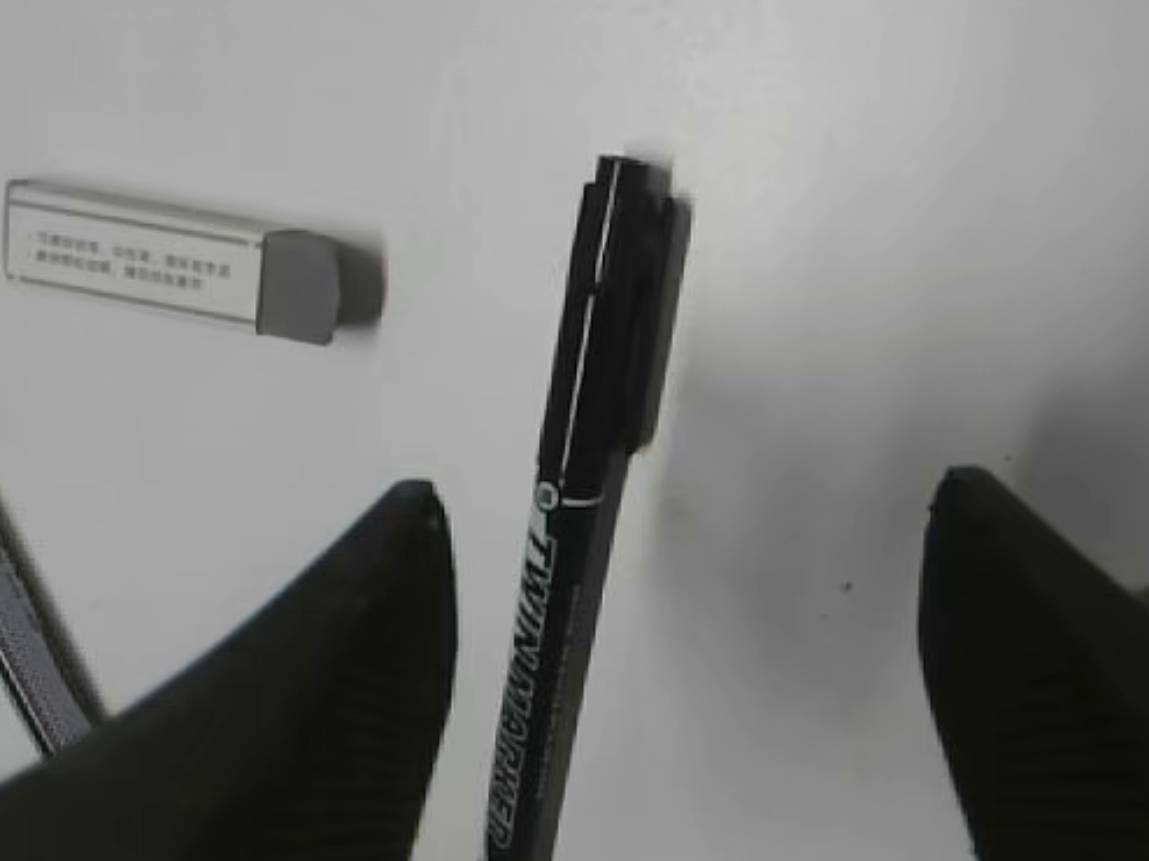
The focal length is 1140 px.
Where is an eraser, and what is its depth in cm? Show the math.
Pixel: (175, 254)
Edges: (162, 309), (182, 208)
Size in the image = √((182 − 162)² + (309 − 208)²) = 103 px
Actual size ≈ 1.5 cm
Depth = focal length × actual size ÷ size in the image = 1140 × 1.5 ÷ 103 = 16.6 cm
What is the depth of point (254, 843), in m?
0.069
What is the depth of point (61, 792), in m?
0.068
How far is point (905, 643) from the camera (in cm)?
16.2
